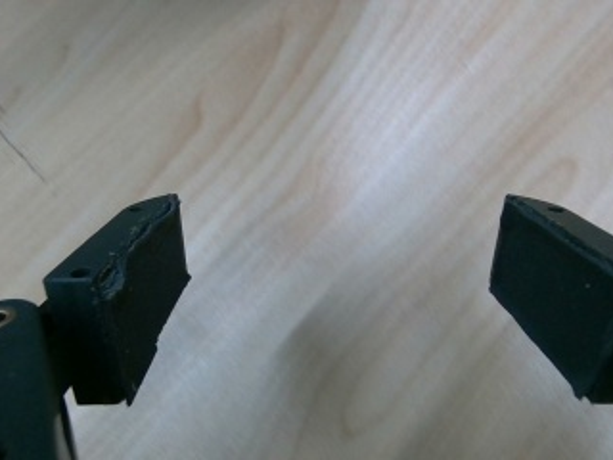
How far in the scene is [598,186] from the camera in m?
0.122

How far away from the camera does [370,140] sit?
0.147 m

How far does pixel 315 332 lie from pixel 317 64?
0.107 metres

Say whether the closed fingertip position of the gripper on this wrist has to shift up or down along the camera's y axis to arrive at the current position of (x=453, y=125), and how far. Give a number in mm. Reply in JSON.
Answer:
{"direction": "up", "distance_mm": 38}

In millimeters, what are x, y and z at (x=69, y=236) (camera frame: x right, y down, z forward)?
(-93, 3, 164)

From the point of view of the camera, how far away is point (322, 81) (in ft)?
0.535

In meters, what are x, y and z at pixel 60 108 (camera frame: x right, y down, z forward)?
(-0.116, -0.058, 0.197)

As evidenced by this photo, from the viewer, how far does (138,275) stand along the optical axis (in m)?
0.080

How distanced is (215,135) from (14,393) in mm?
127

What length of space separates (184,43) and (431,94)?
0.118 m

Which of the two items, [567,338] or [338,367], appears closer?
[567,338]

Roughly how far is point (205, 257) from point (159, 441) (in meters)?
0.058

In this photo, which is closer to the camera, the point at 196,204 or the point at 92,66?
the point at 196,204

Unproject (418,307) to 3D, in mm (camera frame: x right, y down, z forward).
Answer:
(33, 23, 121)

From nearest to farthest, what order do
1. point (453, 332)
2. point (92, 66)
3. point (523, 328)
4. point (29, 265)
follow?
point (523, 328)
point (453, 332)
point (29, 265)
point (92, 66)

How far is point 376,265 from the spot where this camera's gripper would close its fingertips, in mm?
22

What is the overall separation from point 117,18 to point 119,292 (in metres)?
0.198

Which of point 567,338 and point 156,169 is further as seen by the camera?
point 156,169

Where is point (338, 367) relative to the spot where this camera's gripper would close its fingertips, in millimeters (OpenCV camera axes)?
(-2, 37, 8)

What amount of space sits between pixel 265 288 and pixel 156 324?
5.2 cm

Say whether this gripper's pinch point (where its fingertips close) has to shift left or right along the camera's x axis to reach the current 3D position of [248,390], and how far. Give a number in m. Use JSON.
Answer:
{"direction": "left", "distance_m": 0.028}

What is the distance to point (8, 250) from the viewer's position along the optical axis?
0.169 m

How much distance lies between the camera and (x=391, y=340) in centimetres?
11.9

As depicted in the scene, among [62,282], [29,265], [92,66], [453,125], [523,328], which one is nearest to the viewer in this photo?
[62,282]

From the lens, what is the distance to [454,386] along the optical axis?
110mm

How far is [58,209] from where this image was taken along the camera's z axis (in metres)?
0.171

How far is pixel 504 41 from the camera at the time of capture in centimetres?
15.0
